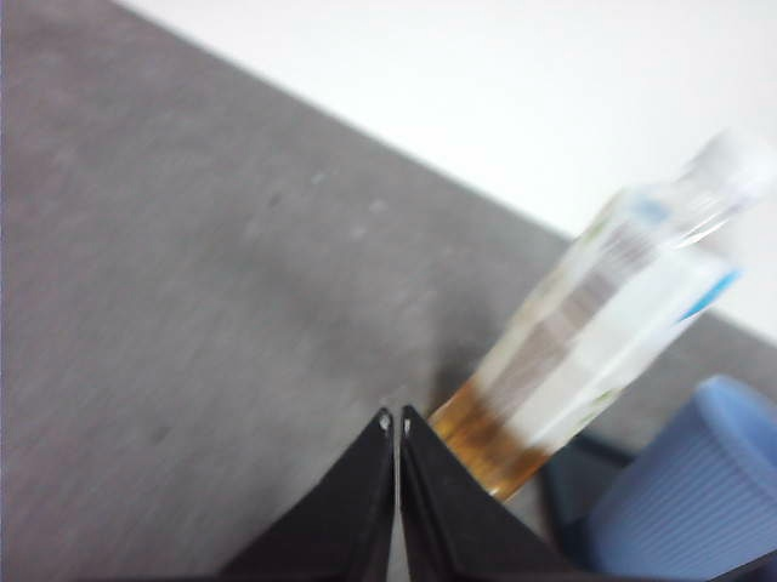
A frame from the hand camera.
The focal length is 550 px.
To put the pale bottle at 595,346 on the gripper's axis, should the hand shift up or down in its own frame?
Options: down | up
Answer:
down
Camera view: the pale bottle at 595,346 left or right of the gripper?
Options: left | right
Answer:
right
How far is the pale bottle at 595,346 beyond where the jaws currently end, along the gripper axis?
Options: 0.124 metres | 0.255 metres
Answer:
0.124 metres
